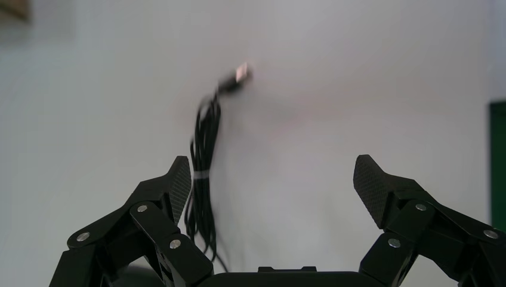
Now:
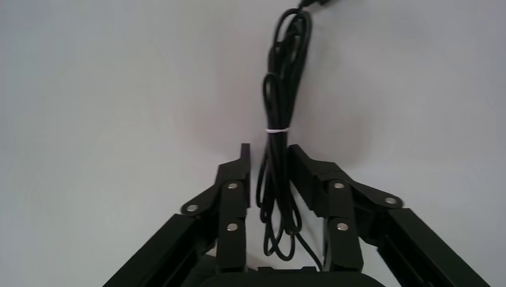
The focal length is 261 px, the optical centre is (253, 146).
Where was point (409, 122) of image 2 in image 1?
[275, 187]
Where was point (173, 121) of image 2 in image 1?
[124, 181]
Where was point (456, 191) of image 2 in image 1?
[307, 232]
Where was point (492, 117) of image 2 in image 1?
[321, 185]
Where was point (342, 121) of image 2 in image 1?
[235, 185]
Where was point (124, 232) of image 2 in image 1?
hidden
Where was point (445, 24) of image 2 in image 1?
[290, 130]
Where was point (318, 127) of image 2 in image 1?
[220, 189]
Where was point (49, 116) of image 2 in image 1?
[28, 175]
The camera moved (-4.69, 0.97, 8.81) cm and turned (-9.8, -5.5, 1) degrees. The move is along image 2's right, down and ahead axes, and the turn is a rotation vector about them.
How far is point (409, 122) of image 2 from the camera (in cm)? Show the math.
In image 1: (275, 187)
Lens distortion: small
With the camera's turn undone = (275, 187) rotated by (9.8, 5.5, -1) degrees = (300, 142)
Parallax in x = 300 - 409 = -109 px
Pixels from centre = 300 - 253 = 47 px
Depth = (focal length * move right - pixels from centre * move ahead) / parallax = (261 * (-4.69) - 47 * 8.81) / (-109) = (-1224.09 - 414.07) / (-109) = -1638.16 / (-109) = 15.0 cm
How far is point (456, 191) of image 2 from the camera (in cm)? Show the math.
In image 1: (307, 232)
Lens distortion: small
With the camera's turn undone = (307, 232) rotated by (9.8, 5.5, -1) degrees = (332, 185)
Parallax in x = 332 - 456 = -124 px
Pixels from centre = 332 - 253 = 79 px
Depth = (focal length * move right - pixels from centre * move ahead) / parallax = (261 * (-4.69) - 79 * 8.81) / (-124) = (-1224.09 - 695.99) / (-124) = -1920.08 / (-124) = 15.5 cm
